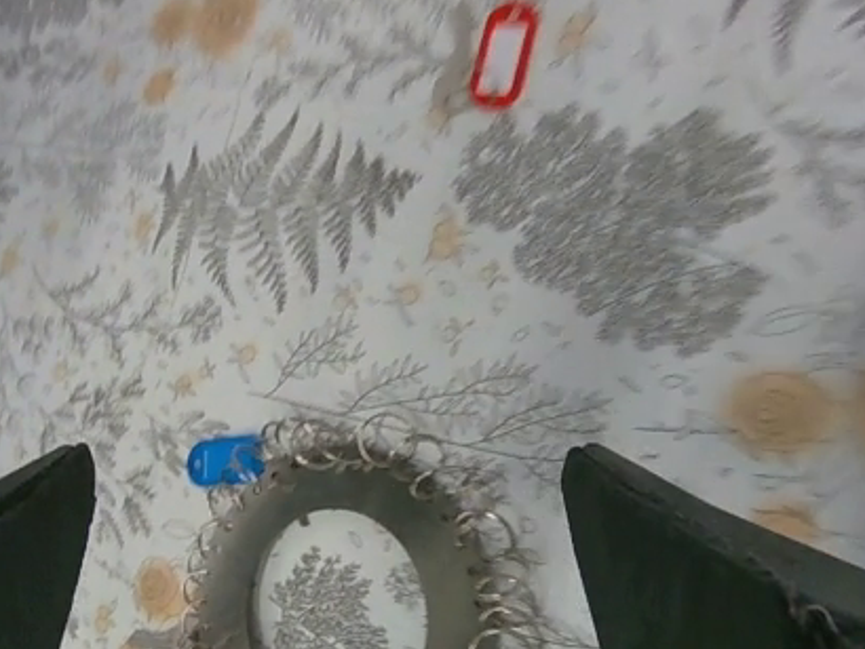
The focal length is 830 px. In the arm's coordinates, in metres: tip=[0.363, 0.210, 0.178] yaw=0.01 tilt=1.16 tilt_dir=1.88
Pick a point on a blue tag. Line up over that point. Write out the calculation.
Blue tag: pixel (222, 460)
Spot straight below the gripper: (615, 493)
Error right in the image ≈ -0.179 m
Error up in the image ≈ 0.019 m
Image right, in the arm's axes = (cos(yaw), sin(yaw)) = (cos(0.01), sin(0.01)) = (1.000, 0.010)
Image up, in the arm's axes = (-sin(yaw), cos(yaw)) = (-0.010, 1.000)
Move = error right * image right + error up * image up = -0.179 * (1.000, 0.010) + 0.019 * (-0.010, 1.000) = (-0.179, 0.017) m
Goal = tip + move = (0.363, 0.210) + (-0.179, 0.017) = (0.184, 0.227) m
Length of the move = sqrt((-0.179)^2 + 0.017^2) = 0.180 m
Already lined up (within 0.02 m)? 0.180 >= 0.02, so no
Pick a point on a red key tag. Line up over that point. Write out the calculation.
Red key tag: pixel (511, 24)
Spot straight below the gripper: (615, 493)
Error right in the image ≈ -0.029 m
Error up in the image ≈ 0.194 m
Image right, in the arm's axes = (cos(yaw), sin(yaw)) = (cos(0.01), sin(0.01)) = (1.000, 0.010)
Image up, in the arm's axes = (-sin(yaw), cos(yaw)) = (-0.010, 1.000)
Move = error right * image right + error up * image up = -0.029 * (1.000, 0.010) + 0.194 * (-0.010, 1.000) = (-0.031, 0.194) m
Goal = tip + move = (0.363, 0.210) + (-0.031, 0.194) = (0.332, 0.404) m
Length of the move = sqrt((-0.031)^2 + 0.194^2) = 0.196 m
Already lined up (within 0.02 m)? 0.196 >= 0.02, so no
